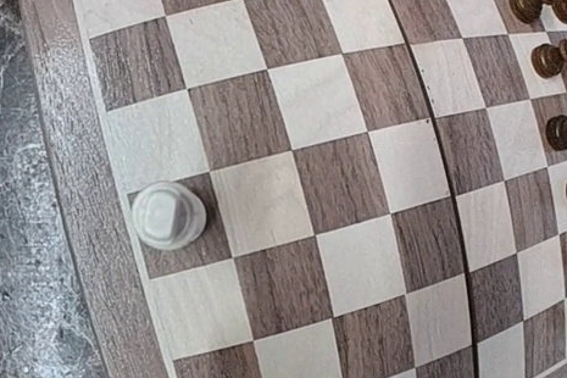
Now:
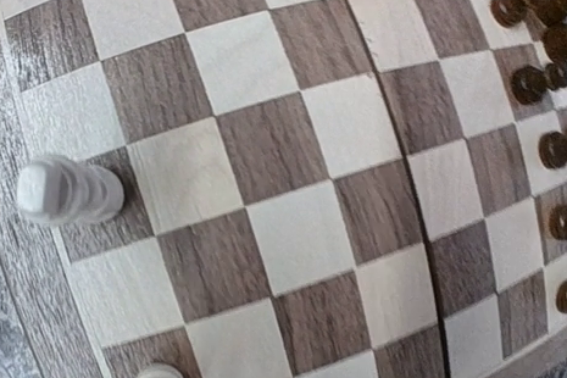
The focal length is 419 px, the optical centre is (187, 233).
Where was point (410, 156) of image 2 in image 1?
[457, 195]
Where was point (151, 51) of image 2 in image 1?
[236, 84]
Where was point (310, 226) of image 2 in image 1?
[370, 255]
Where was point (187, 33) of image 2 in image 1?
[269, 70]
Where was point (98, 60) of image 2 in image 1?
[184, 88]
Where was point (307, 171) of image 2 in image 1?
[371, 205]
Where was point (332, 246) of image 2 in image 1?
[387, 274]
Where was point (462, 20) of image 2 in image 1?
[507, 70]
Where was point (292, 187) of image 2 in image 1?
[356, 219]
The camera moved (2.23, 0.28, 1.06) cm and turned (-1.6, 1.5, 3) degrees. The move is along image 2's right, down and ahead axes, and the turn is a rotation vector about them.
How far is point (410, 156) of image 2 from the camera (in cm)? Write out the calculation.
Same point in image 1: (457, 195)
Lens distortion: too large to triangulate
Depth by eye ~ 12.8 cm
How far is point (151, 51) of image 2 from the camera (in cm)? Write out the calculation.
Same point in image 1: (236, 84)
Lens distortion: too large to triangulate
Depth by eye ~ 12.8 cm
